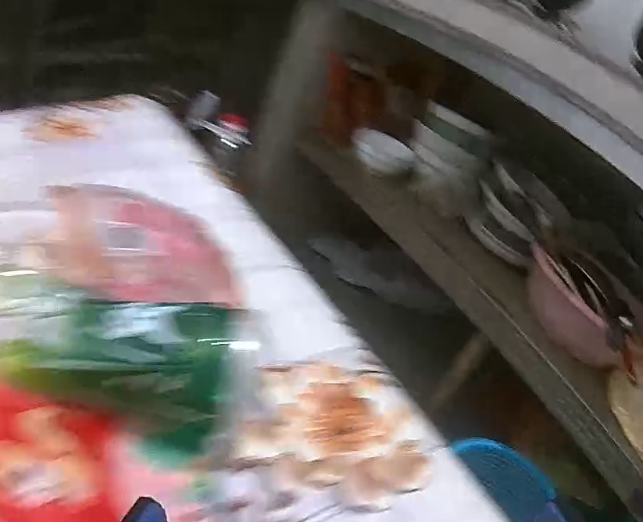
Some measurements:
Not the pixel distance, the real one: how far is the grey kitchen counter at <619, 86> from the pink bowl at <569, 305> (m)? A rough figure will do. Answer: 0.33
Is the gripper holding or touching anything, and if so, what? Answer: Only a small dark tip shows at the bottom edge, and it isn't clearly holding anything.
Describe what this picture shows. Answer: A blurry view of colourful plastic packets on a flower-patterned tabletop, next to a grey shelf unit holding bowls and other kitchenware.
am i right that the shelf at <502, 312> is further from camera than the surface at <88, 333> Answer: Yes
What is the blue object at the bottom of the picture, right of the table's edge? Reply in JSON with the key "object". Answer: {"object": "blue plastic basket"}
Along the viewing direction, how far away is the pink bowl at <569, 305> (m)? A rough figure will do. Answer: 0.65
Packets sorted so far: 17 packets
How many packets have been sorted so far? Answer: 17 packets
